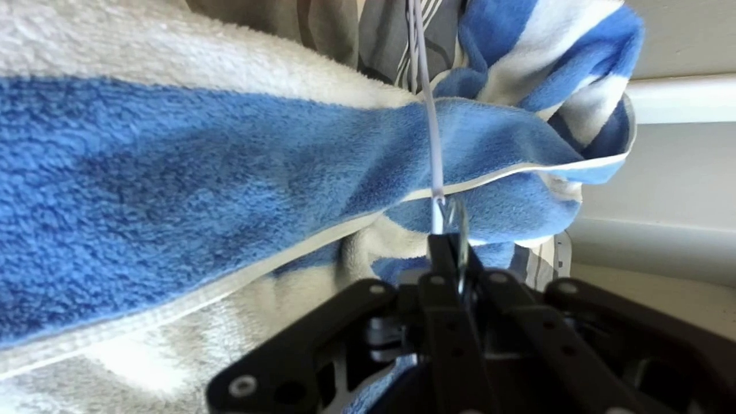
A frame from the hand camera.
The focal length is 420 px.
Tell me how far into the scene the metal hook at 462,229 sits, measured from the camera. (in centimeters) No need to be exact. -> ~17 centimeters
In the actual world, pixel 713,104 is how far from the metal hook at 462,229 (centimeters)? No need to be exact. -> ~110 centimeters
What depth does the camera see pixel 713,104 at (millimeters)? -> ~951 millimeters
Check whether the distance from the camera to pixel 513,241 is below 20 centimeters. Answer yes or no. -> no
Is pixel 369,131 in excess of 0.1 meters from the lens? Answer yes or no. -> yes
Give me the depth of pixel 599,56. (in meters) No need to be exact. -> ~0.39 meters
